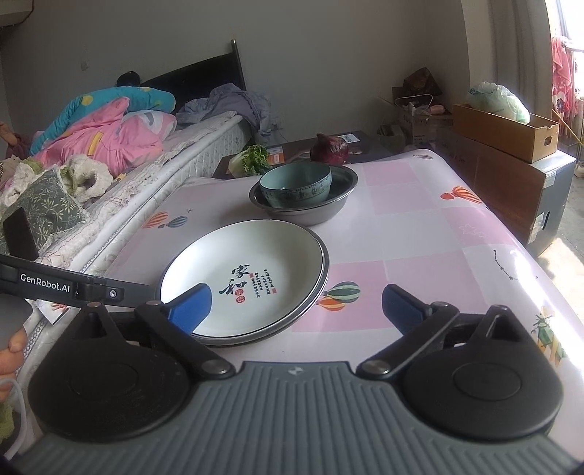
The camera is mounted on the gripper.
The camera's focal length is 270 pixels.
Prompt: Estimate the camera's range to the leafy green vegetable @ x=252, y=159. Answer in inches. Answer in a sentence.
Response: The leafy green vegetable @ x=252, y=159 sits about 27.8 inches away.

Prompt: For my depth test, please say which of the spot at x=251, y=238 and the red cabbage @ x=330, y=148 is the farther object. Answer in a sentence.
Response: The red cabbage @ x=330, y=148 is the more distant one.

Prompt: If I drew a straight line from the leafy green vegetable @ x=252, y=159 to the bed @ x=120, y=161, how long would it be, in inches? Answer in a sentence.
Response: The distance is about 19.6 inches.

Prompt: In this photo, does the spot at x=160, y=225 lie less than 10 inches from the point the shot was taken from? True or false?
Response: false

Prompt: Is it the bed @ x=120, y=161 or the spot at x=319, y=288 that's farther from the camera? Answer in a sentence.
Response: The bed @ x=120, y=161 lies farther out.

